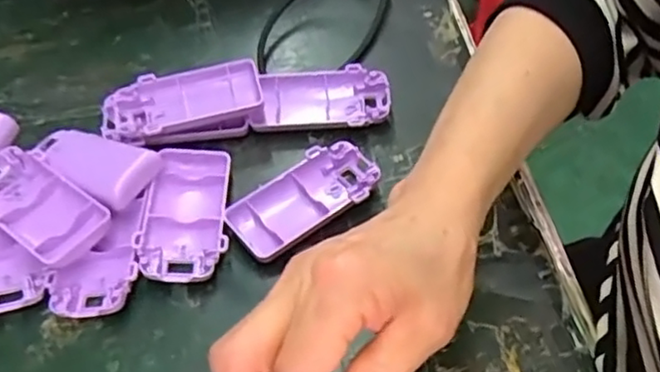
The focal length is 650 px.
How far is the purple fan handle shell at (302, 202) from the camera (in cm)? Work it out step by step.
Edge pixels: (242, 243), (364, 155)
True size ≈ 9.1 cm
Apparent size = √((364 − 242)² + (243 − 155)²) = 150 px
Depth = focal length × true size / apparent size = 650 × 9.1 / 150 = 39.4 cm
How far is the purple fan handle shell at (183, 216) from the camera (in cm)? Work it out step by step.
Edge pixels: (187, 148), (178, 284)
True size ≈ 8.0 cm
Apparent size = √((187 − 178)² + (284 − 148)²) = 136 px
Depth = focal length × true size / apparent size = 650 × 8.0 / 136 = 38.2 cm
